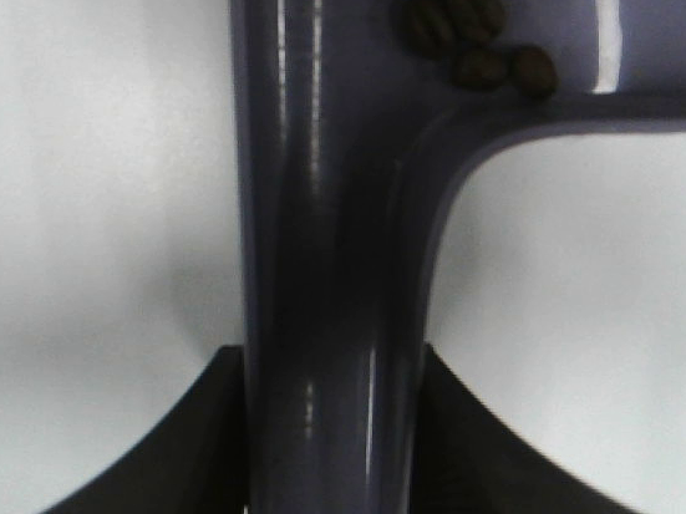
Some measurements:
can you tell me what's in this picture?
a close-up of a shiny dark scoop-like object with a few brown beans in it, held between black gripper fingers over a pale surface.
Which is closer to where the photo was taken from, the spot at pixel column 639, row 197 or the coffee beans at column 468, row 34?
the coffee beans at column 468, row 34
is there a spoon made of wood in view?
no, there's no wooden spoon here.
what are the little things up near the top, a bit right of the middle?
brown coffee beans
